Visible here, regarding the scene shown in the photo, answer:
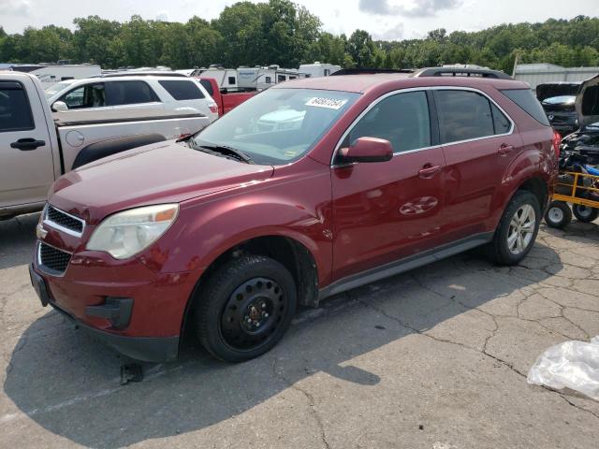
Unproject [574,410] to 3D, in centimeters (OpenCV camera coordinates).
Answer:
(156, 106, 276)

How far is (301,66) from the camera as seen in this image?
3931 cm

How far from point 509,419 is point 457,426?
1.03 ft

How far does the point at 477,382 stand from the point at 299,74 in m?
31.6

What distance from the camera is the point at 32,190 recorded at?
5285 millimetres

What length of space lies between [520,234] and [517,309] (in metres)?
1.15

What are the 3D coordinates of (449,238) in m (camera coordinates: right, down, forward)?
(1.29, 0.12, 4.17)

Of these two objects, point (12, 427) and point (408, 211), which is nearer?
point (12, 427)

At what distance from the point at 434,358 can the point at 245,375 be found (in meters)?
1.26

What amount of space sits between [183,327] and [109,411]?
1.93 feet

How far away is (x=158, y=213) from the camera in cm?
267

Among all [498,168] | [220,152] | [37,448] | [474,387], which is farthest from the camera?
[498,168]

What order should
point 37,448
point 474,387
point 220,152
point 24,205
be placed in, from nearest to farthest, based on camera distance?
point 37,448, point 474,387, point 220,152, point 24,205

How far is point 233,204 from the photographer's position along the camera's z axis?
9.30 ft

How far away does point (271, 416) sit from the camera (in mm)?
2646

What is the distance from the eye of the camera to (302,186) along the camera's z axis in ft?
10.3

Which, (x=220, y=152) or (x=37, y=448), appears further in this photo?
(x=220, y=152)

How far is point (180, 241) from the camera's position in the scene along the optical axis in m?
2.64

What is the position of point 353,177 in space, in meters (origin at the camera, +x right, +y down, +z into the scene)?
(0.37, -0.33, 3.35)

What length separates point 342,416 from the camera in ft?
8.72

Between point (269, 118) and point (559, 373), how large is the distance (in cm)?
271

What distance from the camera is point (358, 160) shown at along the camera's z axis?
127 inches

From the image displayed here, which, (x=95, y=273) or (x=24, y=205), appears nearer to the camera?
(x=95, y=273)
